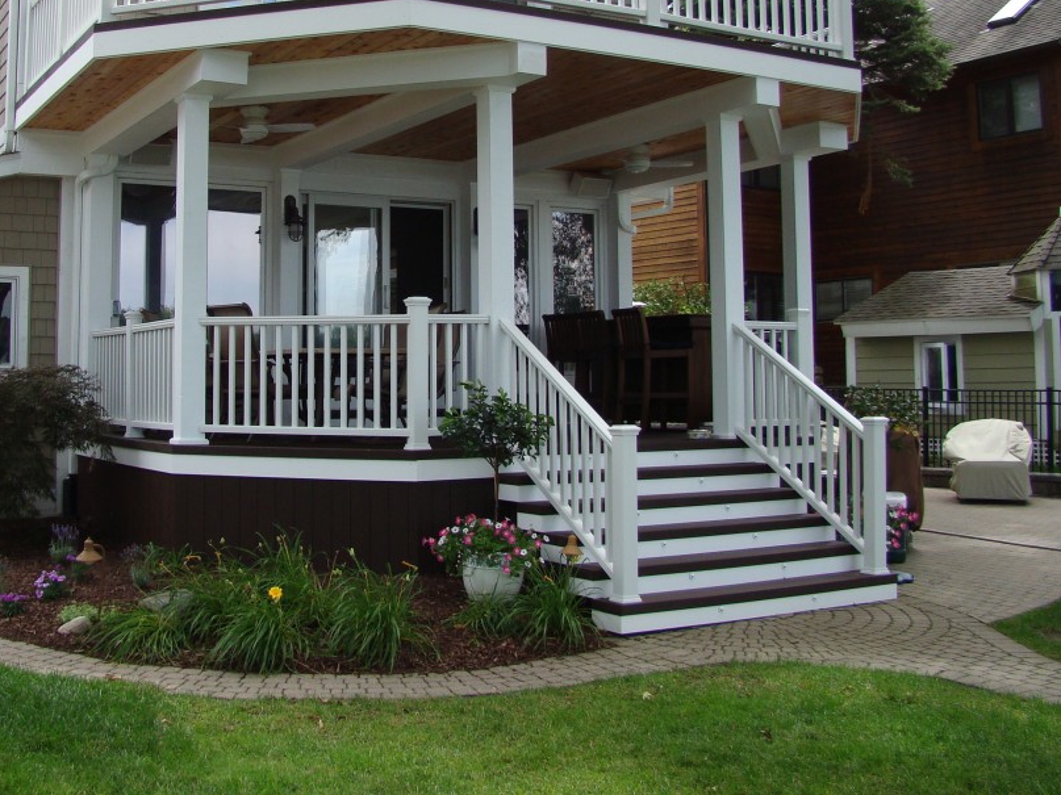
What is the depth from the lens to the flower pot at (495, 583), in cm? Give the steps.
Edge pixels: (461, 577), (522, 585)
True size across the view: about 36.0 cm
Size in the image = sqrt((522 - 461)^2 + (585 - 577)^2) = 62 px
Focal length: about 1220 px
Depth = focal length * true size / size in the image = 1220 * 36.0 / 62 = 708.4 cm
